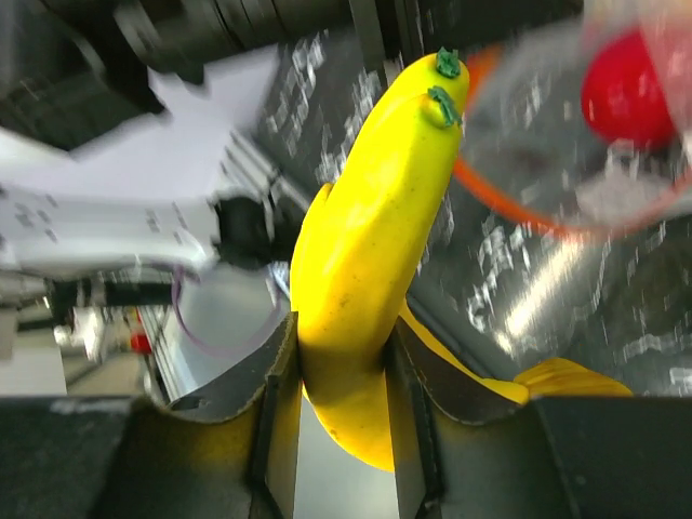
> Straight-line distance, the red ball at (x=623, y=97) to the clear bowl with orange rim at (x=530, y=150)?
10.6 centimetres.
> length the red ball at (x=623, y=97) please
6.8 centimetres.
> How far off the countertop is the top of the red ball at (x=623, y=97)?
6.8 centimetres.
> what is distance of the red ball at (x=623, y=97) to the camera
26.4 centimetres.
